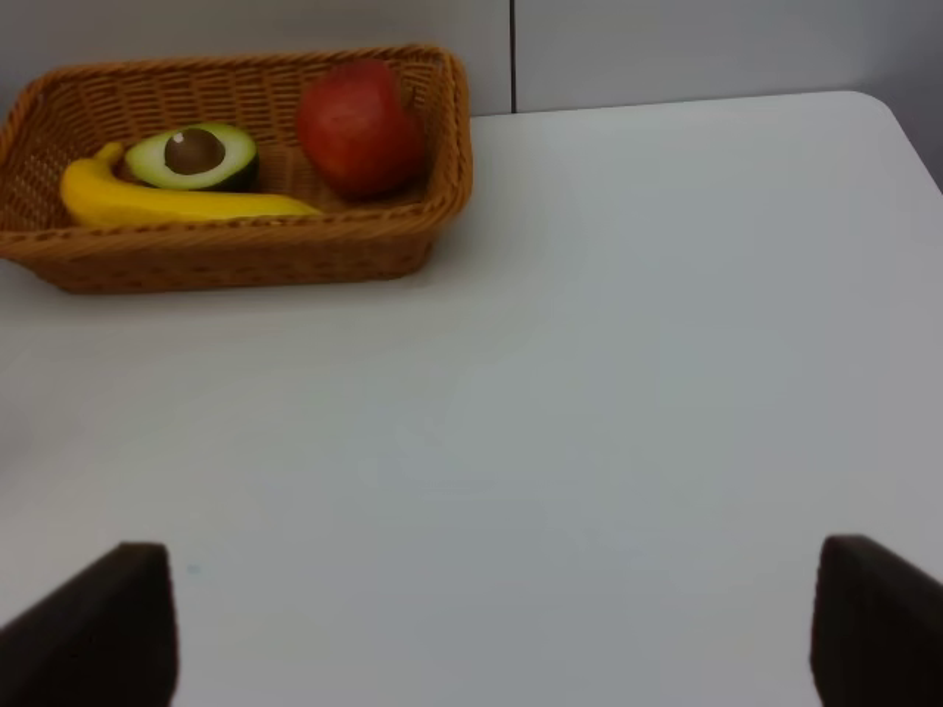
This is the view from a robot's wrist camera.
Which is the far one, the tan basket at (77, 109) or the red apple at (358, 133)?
That's the tan basket.

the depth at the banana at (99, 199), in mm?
Close to 540 millimetres.

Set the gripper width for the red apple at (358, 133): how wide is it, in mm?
About 67 millimetres across.

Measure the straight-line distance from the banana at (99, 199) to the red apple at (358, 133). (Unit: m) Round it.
0.16 metres or so.

